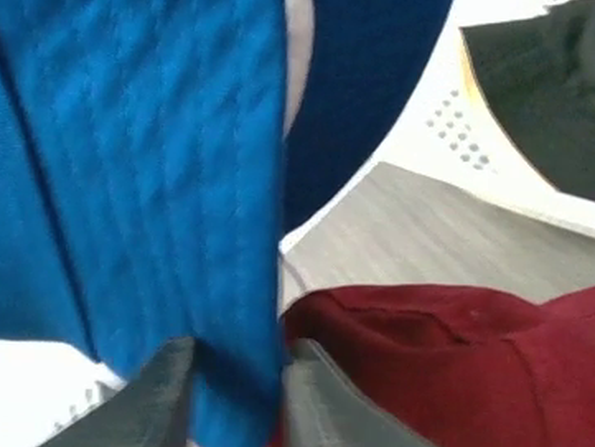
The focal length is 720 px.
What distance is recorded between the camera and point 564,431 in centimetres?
16.3

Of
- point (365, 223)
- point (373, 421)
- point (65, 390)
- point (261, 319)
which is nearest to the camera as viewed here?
point (373, 421)

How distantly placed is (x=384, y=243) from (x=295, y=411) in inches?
21.46

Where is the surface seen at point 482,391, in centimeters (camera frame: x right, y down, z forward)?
(4.4, 4.0, 17.1)

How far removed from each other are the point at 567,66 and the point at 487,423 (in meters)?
0.429

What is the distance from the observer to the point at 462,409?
170mm

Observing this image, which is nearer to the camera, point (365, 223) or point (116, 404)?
point (116, 404)

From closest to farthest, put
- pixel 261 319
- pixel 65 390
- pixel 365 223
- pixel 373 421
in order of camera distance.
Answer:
pixel 373 421 < pixel 261 319 < pixel 365 223 < pixel 65 390

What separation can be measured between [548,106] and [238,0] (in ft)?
1.550

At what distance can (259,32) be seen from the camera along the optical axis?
109 millimetres

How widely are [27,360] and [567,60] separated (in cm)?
65.8

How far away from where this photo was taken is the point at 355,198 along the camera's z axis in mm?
729

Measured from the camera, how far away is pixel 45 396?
0.850m

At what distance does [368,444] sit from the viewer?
0.287ft

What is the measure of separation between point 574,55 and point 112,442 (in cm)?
52.2

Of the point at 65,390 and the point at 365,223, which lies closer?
the point at 365,223

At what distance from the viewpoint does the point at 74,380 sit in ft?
2.825

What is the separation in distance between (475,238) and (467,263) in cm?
2.4

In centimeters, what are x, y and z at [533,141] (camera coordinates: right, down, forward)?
(17.2, -6.0, 53.8)

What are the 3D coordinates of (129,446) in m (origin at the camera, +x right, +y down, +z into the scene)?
(-0.021, 0.027, 0.085)

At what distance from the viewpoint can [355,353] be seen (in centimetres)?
18.7

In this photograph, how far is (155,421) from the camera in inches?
3.76
